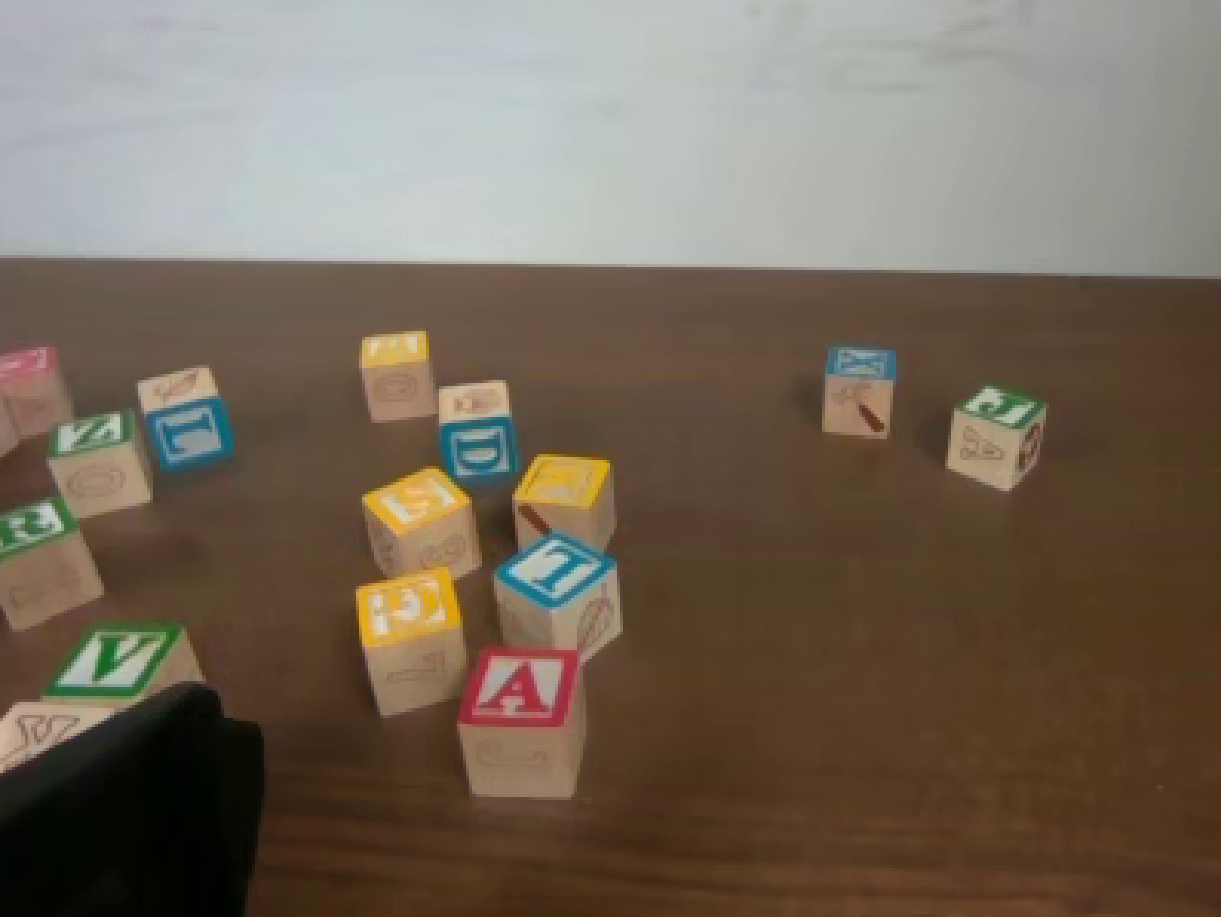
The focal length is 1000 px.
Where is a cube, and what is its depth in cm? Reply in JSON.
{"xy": [523, 719], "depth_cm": 27.8}
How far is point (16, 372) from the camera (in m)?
0.454
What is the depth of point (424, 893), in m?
0.264
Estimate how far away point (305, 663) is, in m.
0.338
